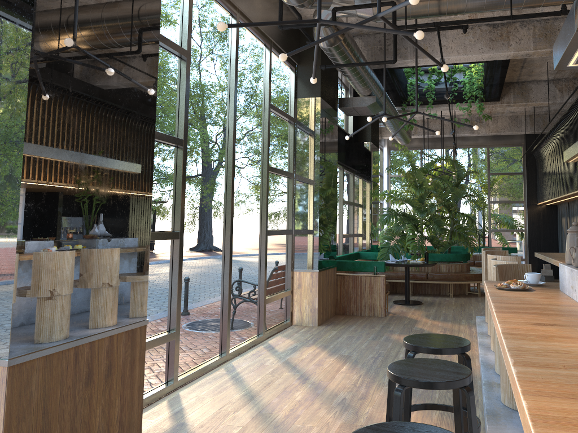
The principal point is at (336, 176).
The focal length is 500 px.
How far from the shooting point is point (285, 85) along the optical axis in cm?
716

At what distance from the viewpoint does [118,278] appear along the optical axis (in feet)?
9.92

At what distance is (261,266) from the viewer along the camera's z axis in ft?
20.3

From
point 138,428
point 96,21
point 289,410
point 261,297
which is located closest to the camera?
point 96,21

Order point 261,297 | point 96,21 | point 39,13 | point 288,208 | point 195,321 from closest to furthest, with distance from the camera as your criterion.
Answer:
1. point 39,13
2. point 96,21
3. point 195,321
4. point 261,297
5. point 288,208

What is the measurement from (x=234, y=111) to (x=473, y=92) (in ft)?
19.3

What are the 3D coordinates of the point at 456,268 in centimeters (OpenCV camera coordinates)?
(250, 192, 1045)

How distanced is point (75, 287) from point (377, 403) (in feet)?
8.08

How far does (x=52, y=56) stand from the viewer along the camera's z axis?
2.57 m

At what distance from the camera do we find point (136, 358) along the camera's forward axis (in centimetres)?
318

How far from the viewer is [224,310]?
5.22m

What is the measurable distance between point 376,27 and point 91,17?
1.75 m

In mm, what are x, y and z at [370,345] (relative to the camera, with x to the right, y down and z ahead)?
(400, 1993, 5889)

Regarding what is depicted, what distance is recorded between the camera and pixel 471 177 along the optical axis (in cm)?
1467

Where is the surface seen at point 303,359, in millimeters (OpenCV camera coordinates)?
(-341, 1923, 5246)

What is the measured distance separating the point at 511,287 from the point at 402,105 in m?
8.49

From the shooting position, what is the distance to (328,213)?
7658 mm

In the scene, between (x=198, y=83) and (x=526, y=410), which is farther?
(x=198, y=83)

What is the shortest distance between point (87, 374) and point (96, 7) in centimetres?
207

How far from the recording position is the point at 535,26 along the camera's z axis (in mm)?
7358

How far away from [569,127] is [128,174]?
28.1 ft

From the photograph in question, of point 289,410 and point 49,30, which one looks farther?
point 289,410

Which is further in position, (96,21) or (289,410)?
(289,410)
